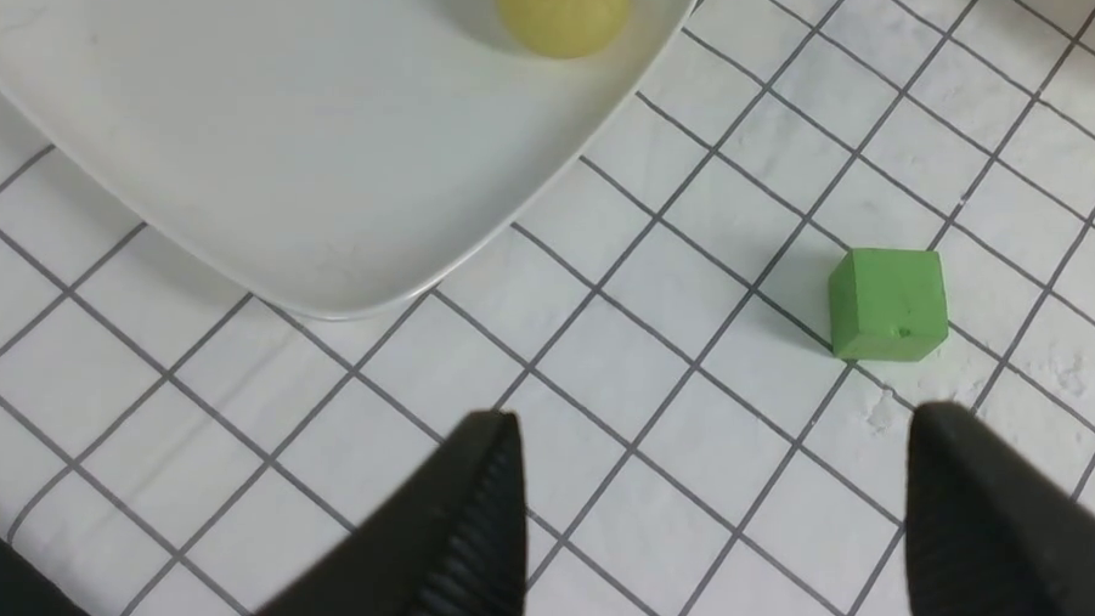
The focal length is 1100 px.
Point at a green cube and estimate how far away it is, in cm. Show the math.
Location: (885, 282)
Endpoints: (830, 305), (946, 305)
Span in the image = 946 - 830 = 116 px
Real span ~ 4.3 cm
Depth = focal length * real span / span in the image = 1100 * 4.3 / 116 = 40.8 cm
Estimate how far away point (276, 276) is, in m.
0.400
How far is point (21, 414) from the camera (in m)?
0.373
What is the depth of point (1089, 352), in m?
0.444
